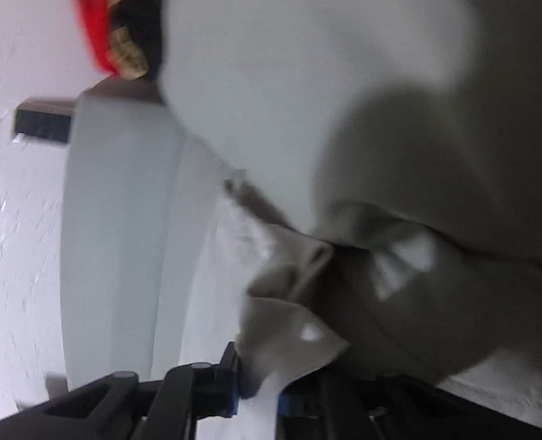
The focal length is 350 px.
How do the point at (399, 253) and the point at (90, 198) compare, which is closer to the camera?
The point at (399, 253).
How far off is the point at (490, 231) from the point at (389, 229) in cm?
3.9 cm.
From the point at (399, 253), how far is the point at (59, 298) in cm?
92.8 cm.
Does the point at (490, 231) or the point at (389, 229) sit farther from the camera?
The point at (389, 229).
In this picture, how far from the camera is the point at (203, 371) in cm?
9.3 cm.
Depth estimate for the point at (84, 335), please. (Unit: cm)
73.7 cm.
